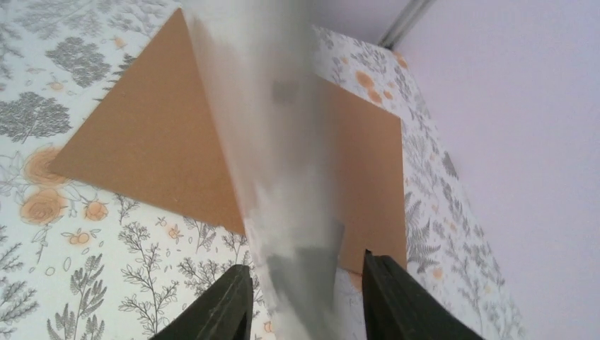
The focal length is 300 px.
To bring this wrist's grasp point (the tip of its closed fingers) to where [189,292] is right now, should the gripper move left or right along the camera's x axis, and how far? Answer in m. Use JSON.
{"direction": "left", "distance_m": 0.103}

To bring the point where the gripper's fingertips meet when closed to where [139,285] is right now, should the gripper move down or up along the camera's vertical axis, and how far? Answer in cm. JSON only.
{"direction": "down", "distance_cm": 6.3}

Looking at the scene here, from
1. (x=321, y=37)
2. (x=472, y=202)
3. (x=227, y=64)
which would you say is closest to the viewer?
(x=227, y=64)

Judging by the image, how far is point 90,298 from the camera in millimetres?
243

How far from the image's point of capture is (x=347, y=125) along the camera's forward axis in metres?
0.478

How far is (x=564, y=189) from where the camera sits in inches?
15.87

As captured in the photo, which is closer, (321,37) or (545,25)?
(545,25)

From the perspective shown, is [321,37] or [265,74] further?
[321,37]

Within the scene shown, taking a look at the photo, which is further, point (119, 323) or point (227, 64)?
point (227, 64)

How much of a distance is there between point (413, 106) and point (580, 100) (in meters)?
0.255

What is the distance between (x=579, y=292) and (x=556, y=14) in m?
0.375

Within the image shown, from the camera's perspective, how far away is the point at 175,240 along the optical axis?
292 millimetres

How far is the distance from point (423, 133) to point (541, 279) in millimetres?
288

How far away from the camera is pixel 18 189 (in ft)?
0.846

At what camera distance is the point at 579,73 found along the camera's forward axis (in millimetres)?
394

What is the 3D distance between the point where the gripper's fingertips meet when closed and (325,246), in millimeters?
265

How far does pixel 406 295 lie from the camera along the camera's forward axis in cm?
6.6

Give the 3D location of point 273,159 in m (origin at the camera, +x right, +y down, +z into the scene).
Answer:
(-0.035, -0.016, 0.383)

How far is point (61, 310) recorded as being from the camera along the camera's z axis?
9.12 inches

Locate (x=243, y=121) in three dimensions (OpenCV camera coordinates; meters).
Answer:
(-0.075, -0.066, 0.392)

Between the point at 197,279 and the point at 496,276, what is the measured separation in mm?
440

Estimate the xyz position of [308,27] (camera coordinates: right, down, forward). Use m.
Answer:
(0.013, -0.275, 0.574)

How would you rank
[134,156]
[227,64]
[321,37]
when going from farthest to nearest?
[321,37] → [227,64] → [134,156]

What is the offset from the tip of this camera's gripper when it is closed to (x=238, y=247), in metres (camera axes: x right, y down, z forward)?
(-0.067, 0.044, 0.219)

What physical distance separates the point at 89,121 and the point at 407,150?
45.3cm

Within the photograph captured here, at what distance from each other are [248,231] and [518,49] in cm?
48.5

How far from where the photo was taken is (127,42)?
38.0 centimetres
